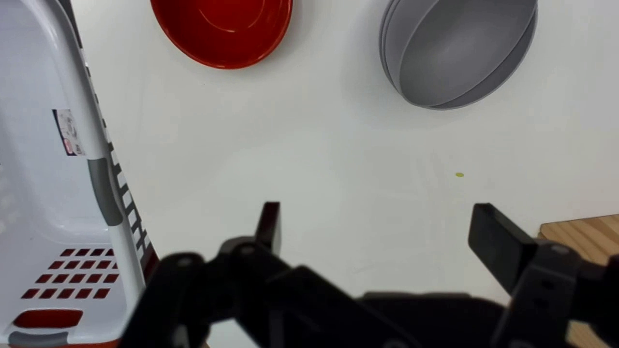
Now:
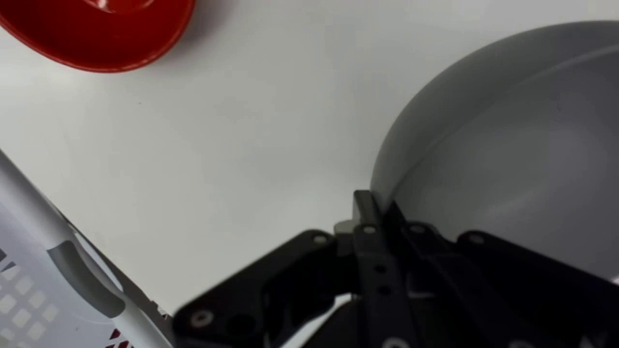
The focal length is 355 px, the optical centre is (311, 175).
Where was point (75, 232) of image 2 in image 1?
[111, 150]
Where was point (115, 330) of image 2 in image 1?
[67, 250]
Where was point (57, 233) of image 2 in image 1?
[101, 150]
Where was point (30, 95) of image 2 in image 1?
[133, 53]
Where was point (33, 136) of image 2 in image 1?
[120, 79]
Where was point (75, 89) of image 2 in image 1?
[166, 61]
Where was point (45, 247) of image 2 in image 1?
[87, 156]
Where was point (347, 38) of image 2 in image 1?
[350, 94]
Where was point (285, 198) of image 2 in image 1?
[272, 180]
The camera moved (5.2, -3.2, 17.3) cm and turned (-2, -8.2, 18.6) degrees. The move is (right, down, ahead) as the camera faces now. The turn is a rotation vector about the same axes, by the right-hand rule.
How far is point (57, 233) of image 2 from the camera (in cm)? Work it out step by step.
Same point in image 1: (101, 150)
Lens distortion: small
Without the rotation = (101, 150) rotated by (2, 8.2, -18.6) degrees = (165, 196)
Parallax in x = 165 - 57 = 108 px
Pixels from centre = 165 - 311 = -146 px
Depth = (focal length * move right - pixels from centre * move ahead) / parallax = (355 * 5.2 - (-146) * 17.3) / 108 = (1846 - (-2525.8)) / 108 = 4371.8 / 108 = 40.5 cm
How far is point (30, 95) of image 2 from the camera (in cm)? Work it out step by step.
Same point in image 1: (133, 53)
Lens distortion: small
Without the rotation = (133, 53) rotated by (2, 8.2, -18.6) degrees = (162, 100)
Parallax in x = 162 - 30 = 132 px
Pixels from centre = 162 - 311 = -149 px
Depth = (focal length * move right - pixels from centre * move ahead) / parallax = (355 * 5.2 - (-149) * 17.3) / 132 = (1846 - (-2577.7)) / 132 = 4423.7 / 132 = 33.5 cm
